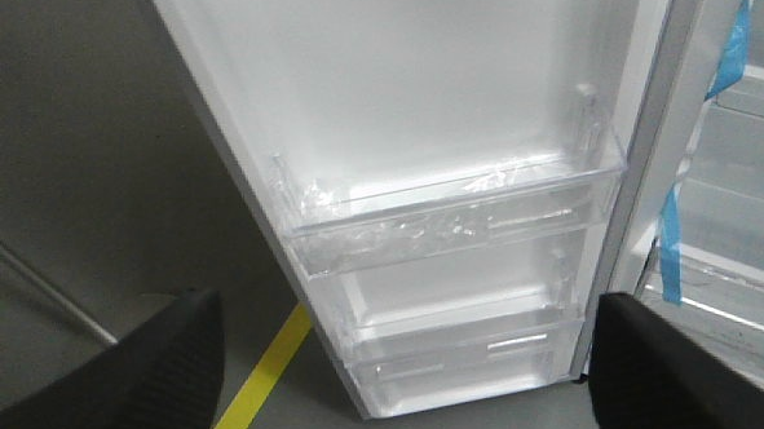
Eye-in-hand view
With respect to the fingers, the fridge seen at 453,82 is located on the right.
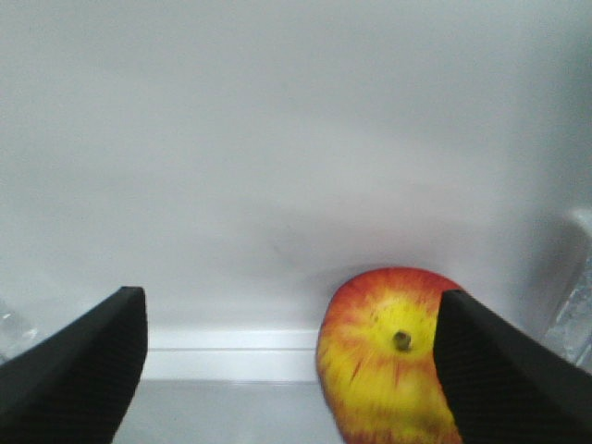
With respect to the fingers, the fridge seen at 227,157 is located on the left.
